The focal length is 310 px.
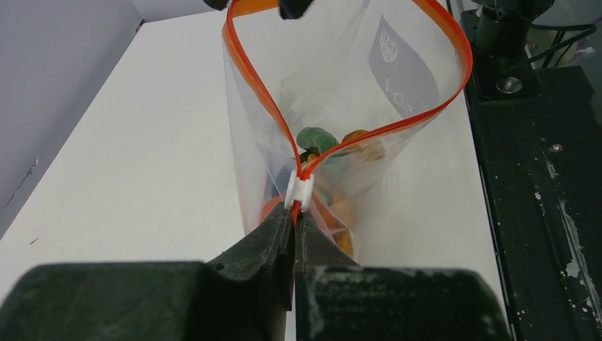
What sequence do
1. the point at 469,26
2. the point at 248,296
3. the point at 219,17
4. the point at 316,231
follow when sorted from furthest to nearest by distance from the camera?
1. the point at 219,17
2. the point at 469,26
3. the point at 316,231
4. the point at 248,296

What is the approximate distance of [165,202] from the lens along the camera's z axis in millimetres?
442

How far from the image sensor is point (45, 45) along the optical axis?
588 millimetres

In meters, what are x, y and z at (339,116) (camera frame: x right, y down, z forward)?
(0.035, -0.059, 0.316)

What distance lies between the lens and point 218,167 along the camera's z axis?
45.6 centimetres

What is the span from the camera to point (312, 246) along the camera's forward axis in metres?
0.088

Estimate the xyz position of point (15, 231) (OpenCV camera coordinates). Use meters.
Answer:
(-0.459, 0.091, 0.483)

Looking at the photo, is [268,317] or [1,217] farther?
[1,217]

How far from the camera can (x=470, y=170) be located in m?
0.360

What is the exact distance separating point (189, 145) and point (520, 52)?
1.644 feet

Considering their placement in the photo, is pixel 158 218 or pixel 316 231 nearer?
pixel 316 231

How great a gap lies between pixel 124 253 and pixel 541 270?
19.03 inches

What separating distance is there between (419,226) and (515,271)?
0.313 feet

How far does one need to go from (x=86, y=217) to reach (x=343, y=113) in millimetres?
419

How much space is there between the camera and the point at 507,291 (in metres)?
0.287

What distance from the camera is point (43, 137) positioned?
0.586 metres

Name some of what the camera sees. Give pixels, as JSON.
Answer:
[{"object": "white slider", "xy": [299, 192]}]

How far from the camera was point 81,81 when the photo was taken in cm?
65.9
